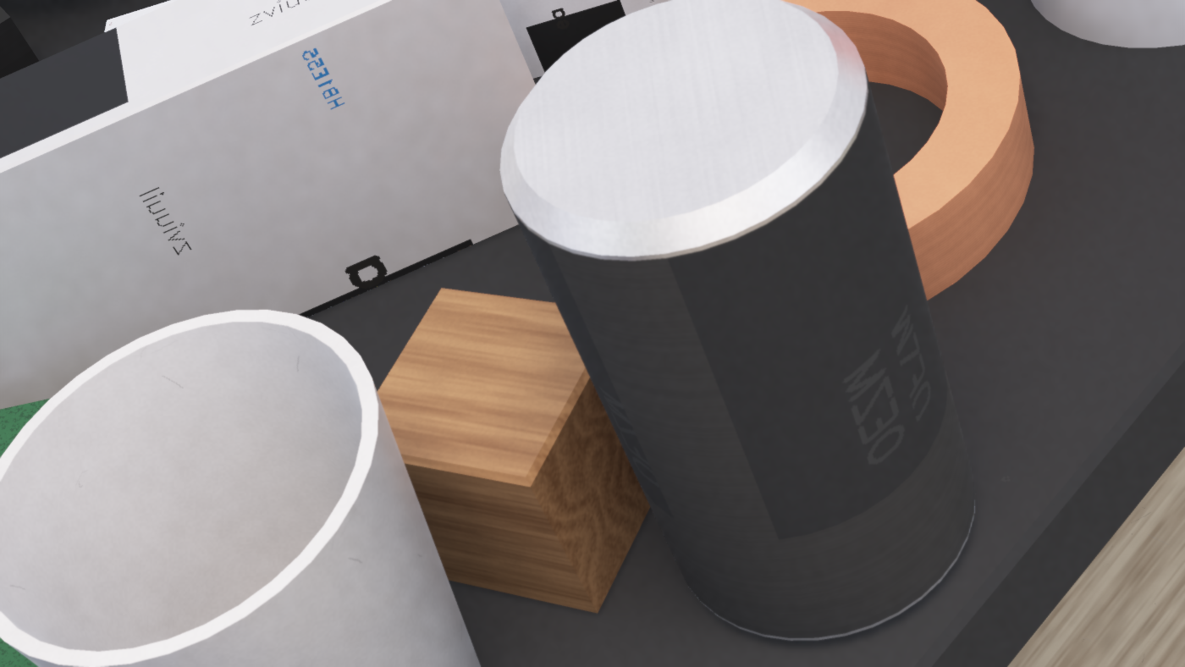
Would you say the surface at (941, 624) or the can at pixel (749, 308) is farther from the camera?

The surface at (941, 624).

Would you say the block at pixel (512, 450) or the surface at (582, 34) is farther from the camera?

The surface at (582, 34).

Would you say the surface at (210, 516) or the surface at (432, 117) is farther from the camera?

The surface at (432, 117).

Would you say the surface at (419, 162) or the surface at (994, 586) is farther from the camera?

The surface at (419, 162).

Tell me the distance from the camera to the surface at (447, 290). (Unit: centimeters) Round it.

Around 43 cm.

